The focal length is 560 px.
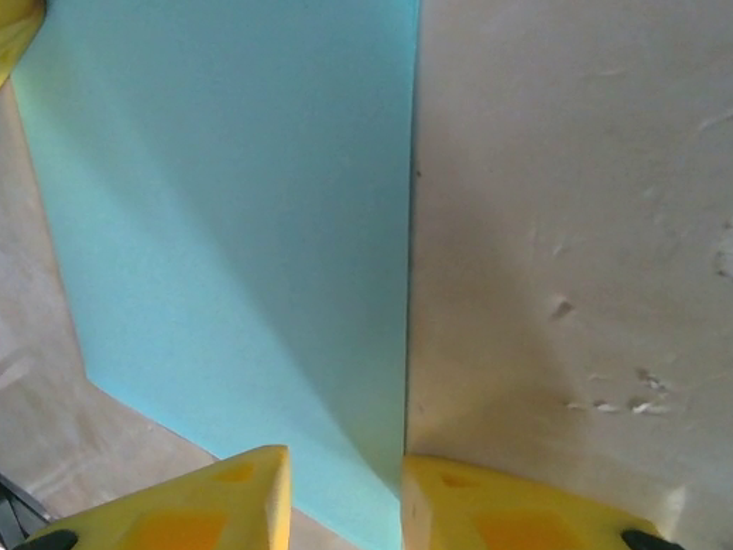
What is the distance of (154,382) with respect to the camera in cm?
13.1

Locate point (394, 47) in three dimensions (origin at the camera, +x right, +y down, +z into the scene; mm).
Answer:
(3, -26, 64)

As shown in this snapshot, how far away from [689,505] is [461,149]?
4.9 centimetres

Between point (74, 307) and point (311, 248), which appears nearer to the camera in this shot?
point (311, 248)

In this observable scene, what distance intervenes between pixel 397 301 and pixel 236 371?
0.045 meters

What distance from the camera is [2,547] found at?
0.967ft

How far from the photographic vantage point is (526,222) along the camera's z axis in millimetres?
63

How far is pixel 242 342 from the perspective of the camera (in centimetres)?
10.4

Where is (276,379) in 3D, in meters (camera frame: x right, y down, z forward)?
(-0.017, 0.019, 0.102)

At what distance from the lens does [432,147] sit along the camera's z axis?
66 mm

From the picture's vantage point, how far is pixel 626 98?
5.3 cm

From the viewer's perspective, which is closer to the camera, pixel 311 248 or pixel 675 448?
pixel 675 448

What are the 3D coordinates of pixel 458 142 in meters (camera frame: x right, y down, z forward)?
(0.011, -0.015, 0.064)

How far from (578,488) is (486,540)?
0.014 meters

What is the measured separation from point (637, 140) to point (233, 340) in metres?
0.077

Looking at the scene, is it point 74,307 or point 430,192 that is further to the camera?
point 74,307

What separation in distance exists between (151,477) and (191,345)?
62 millimetres

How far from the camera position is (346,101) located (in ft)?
0.230

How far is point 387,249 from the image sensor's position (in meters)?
0.076

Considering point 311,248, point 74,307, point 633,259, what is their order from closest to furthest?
point 633,259 < point 311,248 < point 74,307

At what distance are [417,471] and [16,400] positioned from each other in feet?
0.599

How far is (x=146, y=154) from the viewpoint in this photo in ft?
0.324

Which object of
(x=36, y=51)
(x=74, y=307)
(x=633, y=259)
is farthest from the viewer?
(x=74, y=307)
